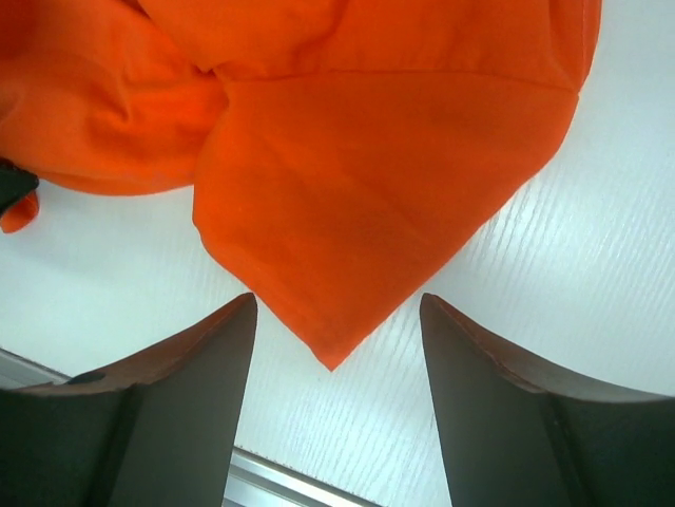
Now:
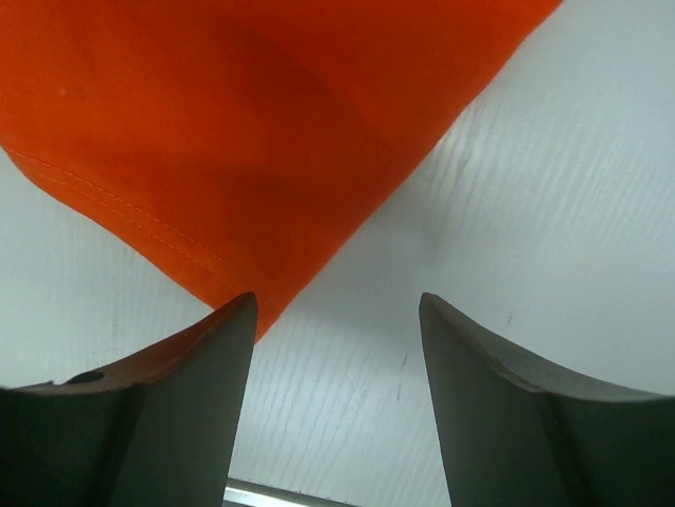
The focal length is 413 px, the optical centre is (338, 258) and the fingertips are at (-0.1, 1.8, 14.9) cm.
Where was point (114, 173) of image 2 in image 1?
[255, 255]
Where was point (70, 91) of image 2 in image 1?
[243, 209]
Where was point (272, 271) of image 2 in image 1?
[347, 321]
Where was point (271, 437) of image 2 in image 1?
[335, 445]
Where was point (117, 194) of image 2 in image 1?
[258, 266]
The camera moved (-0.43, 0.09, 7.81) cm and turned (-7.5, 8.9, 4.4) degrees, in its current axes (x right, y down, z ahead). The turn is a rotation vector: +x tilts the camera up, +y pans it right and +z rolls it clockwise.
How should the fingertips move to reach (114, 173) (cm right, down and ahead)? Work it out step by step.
Match in image 1: (255, 255)
Lens distortion: small
Without the rotation = (255, 255) rotated by (7.5, -8.9, -4.4) degrees = (182, 208)
Parallax in x = 182 − 114 = 68 px
Pixels from centre = 182 − 338 = -156 px
Depth = (focal length × move right − pixels from centre × move ahead) / parallax = (413 × (-0.43) − (-156) × 7.81) / 68 = (-177.59 − (-1218.36)) / 68 = 1040.77 / 68 = 15.3 cm
Right of the camera = (x − centre x) × depth / focal length = (114 − 338) × 15.3 / 413 = -8.3 cm
Down from the camera = (y − centre y) × depth / focal length = (173 − 258) × 15.3 / 413 = -3.1 cm
From the fingertips = (right, down, depth) − fingertips = (-8.3, -3.1, 15.3) − (-0.1, 1.8, 14.9) = (-8.2, -4.9, 0.4) cm
Between the fingers? no
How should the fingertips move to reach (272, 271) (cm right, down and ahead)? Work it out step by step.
Match in image 1: (347, 321)
Lens distortion: small, but the point shifts too little to triangulate reliably
Depth by eye ≈ 16.1 cm
Right of the camera = (x − centre x) × depth / focal length = (272 − 338) × 16.1 / 413 = -2.6 cm
Down from the camera = (y − centre y) × depth / focal length = (271 − 258) × 16.1 / 413 = 0.5 cm
From the fingertips = (right, down, depth) − fingertips = (-2.6, 0.5, 16.1) − (-0.1, 1.8, 14.9) = (-2.5, -1.3, 1.2) cm
Between the fingers? no
